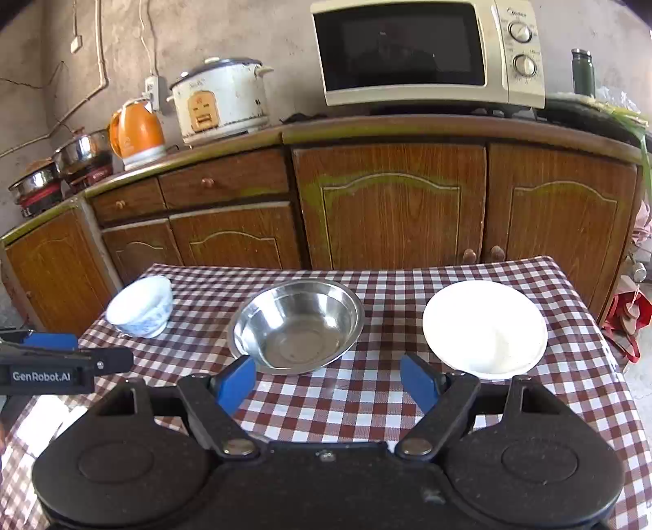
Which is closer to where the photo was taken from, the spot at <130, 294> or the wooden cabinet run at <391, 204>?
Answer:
The spot at <130, 294>
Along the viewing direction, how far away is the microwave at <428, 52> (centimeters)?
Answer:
43.2 centimeters
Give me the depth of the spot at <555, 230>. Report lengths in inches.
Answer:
18.7 inches
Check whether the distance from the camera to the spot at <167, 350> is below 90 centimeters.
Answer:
Yep
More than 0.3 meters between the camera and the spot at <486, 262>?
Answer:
Yep
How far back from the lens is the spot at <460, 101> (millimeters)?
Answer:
476 millimeters
